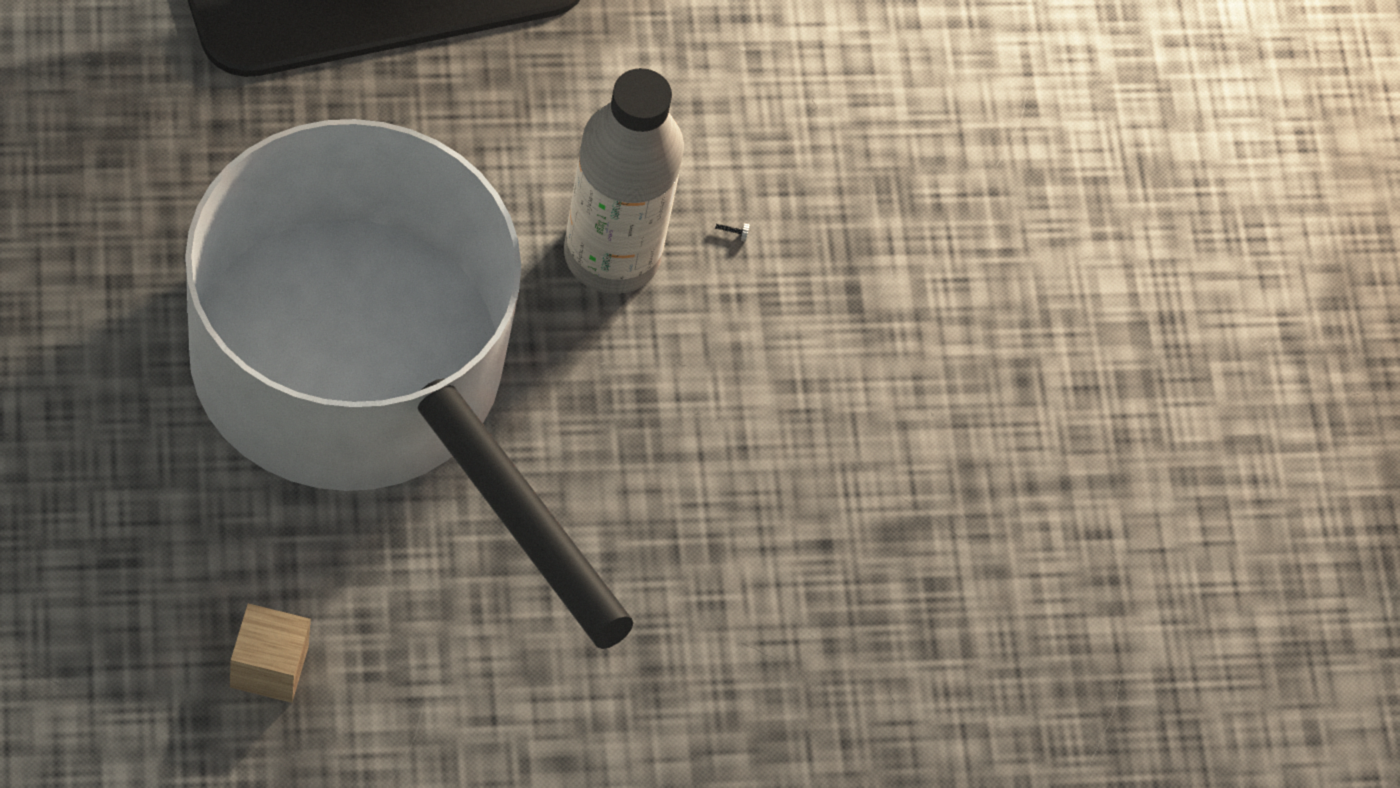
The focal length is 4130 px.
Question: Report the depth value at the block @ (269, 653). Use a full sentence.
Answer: The range from the camera to the block @ (269, 653) is 2.06 meters.

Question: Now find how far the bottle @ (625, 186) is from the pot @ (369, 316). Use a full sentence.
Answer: A string stretched from the pot @ (369, 316) to the bottle @ (625, 186) would measure 0.17 meters.

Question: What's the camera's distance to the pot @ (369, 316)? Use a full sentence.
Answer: The range from the camera to the pot @ (369, 316) is 2.19 meters.

